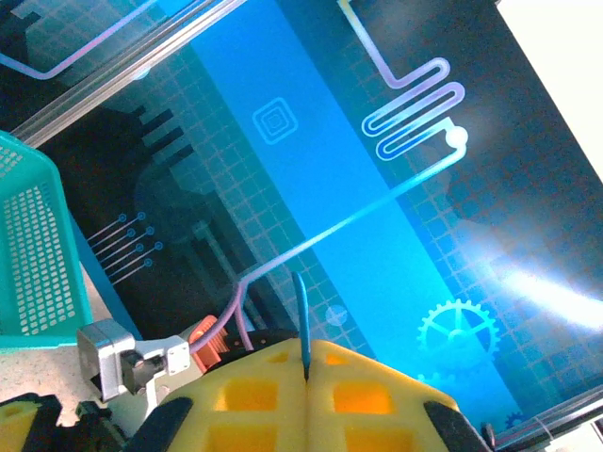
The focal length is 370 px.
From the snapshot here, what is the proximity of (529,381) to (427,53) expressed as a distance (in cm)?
65.3

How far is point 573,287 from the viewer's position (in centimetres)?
67.2

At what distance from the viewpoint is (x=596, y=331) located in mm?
671

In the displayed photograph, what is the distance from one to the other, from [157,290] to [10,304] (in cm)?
27.2

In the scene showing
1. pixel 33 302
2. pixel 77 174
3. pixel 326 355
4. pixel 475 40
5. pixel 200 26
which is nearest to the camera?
pixel 326 355

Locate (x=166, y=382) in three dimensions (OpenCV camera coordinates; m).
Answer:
(-0.198, 0.231, 0.535)

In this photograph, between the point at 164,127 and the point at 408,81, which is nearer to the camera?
the point at 408,81

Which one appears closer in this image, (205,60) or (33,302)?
(33,302)

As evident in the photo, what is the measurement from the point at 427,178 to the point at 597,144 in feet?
0.99

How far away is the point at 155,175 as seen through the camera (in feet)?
2.51

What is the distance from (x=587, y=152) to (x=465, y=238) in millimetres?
262

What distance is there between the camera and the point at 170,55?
2.453 feet

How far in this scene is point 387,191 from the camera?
707 millimetres

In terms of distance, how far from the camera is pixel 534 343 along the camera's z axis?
2.253ft

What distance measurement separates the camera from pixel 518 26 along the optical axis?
2.170 ft

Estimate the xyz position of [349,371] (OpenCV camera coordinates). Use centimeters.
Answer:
(1.0, 2.9, 7.4)

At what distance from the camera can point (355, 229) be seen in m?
0.72
